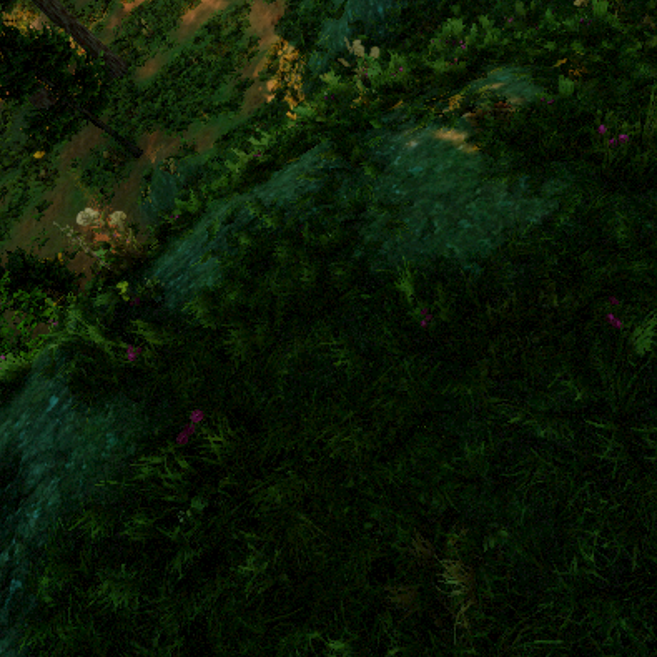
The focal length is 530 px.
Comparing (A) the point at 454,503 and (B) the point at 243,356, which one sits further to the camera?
(B) the point at 243,356

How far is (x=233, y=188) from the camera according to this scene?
6.08 m

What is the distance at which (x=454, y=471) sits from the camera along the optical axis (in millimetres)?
2559

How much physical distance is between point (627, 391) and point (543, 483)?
62 cm

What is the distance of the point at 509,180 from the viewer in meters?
3.63

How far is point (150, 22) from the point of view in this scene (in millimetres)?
20738

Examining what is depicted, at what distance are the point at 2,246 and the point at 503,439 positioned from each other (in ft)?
69.2

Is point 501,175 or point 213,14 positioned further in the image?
point 213,14

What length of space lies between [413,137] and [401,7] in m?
9.24

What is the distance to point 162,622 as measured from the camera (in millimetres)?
2847

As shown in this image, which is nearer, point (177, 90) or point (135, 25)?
point (177, 90)

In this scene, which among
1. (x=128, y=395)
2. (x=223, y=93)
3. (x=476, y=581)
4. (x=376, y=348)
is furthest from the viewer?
(x=223, y=93)

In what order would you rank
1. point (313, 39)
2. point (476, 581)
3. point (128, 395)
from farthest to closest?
point (313, 39) → point (128, 395) → point (476, 581)

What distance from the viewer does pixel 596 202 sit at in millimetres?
3247

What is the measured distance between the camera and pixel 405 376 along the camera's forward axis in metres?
2.92

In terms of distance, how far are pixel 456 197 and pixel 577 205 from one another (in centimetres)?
85

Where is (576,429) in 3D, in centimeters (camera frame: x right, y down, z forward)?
(116, 47, 242)

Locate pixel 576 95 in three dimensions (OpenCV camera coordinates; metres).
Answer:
(2.10, -1.97, 4.12)

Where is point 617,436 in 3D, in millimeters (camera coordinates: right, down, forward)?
(1323, 486, 2343)

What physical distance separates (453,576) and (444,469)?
1.52 feet

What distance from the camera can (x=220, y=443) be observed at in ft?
10.6

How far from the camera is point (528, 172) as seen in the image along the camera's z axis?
3.56m

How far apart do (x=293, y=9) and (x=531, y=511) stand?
18.5 metres
